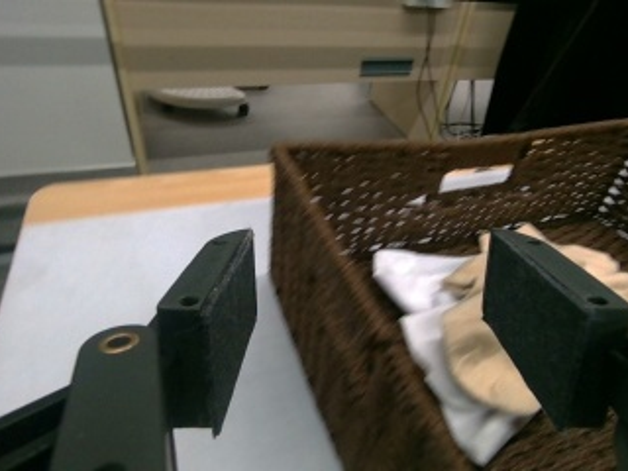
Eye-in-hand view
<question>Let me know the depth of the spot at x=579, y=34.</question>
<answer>127.8 cm</answer>
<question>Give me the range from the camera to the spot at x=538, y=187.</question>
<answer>40.5 cm</answer>
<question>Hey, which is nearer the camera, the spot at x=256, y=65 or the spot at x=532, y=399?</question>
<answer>the spot at x=532, y=399</answer>
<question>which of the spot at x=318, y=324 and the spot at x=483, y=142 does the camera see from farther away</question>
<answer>the spot at x=483, y=142</answer>
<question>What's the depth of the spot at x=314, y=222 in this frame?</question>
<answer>23.1 cm</answer>
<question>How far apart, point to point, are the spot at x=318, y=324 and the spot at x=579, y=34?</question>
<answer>147.2 cm</answer>
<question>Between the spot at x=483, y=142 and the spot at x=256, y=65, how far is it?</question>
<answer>123.0 cm</answer>
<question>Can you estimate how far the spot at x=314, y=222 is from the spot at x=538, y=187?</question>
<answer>28.0 cm</answer>
